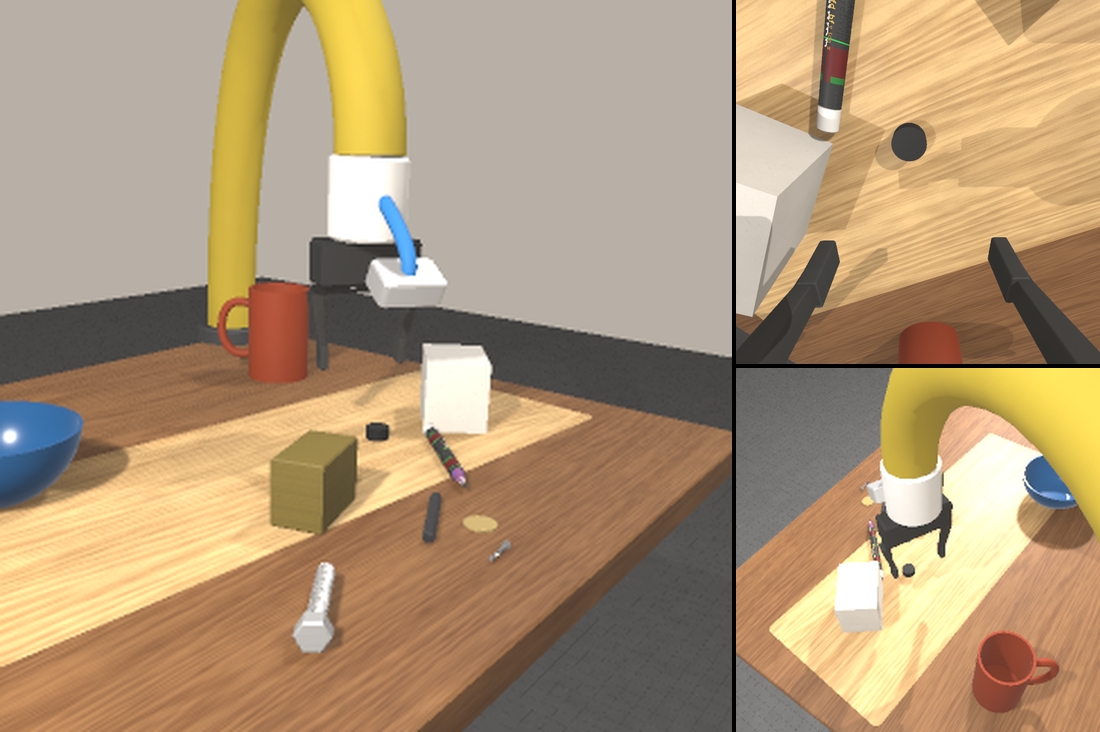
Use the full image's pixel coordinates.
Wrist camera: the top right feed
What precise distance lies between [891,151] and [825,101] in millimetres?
48

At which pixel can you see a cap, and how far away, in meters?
(909, 142), 0.133 meters

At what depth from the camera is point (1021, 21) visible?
0.116 metres

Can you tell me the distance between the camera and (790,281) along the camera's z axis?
20.3 centimetres

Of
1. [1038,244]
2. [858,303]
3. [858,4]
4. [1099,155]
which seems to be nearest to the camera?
[858,4]

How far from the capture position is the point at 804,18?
11.4 cm

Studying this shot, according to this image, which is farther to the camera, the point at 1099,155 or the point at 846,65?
the point at 1099,155

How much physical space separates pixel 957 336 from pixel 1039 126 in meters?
0.230

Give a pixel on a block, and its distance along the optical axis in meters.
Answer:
(772, 199), 0.086 meters

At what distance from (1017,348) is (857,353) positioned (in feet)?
0.625

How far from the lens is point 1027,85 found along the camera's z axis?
0.427 feet

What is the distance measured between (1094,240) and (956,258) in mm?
117

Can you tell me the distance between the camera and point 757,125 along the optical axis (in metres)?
0.122

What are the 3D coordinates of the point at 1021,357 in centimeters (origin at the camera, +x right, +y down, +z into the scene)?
(12.9, 21.8, 27.4)

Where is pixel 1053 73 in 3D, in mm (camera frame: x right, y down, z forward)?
(78, -63, 127)

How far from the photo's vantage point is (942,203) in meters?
0.167

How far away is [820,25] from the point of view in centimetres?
11.5

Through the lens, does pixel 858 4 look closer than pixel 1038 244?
Yes

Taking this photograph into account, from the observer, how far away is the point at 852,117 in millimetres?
137
